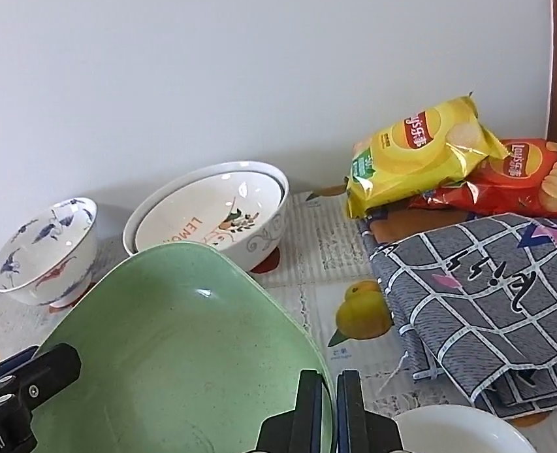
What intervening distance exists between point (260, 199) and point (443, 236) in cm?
23.2

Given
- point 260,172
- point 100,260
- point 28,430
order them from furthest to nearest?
1. point 100,260
2. point 260,172
3. point 28,430

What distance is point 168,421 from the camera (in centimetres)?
15.5

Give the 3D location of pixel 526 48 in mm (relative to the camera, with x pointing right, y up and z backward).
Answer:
(347, 276, -466)

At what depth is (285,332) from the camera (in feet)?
0.459

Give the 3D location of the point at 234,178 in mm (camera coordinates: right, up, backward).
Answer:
(-58, 63, -521)

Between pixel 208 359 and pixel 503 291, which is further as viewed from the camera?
pixel 503 291

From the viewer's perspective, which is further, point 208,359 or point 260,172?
point 260,172

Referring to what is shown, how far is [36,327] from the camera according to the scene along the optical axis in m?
0.459

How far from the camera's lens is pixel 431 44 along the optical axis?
0.474 meters

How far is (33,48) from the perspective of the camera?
43.9 cm

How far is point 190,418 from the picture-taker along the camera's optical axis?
15.1cm

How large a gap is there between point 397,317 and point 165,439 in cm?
22.4

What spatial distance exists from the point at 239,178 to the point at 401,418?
1.225 feet

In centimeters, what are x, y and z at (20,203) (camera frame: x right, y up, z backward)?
(-41.8, 5.1, -55.6)

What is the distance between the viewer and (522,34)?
0.456 m

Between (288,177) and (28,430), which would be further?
(288,177)

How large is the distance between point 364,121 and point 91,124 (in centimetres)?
37.7

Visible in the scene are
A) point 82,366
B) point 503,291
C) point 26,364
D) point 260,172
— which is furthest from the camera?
point 260,172

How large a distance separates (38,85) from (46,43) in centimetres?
6.2

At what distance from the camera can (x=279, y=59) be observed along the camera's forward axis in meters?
0.485

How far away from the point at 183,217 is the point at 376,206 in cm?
24.5

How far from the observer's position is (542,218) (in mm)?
358
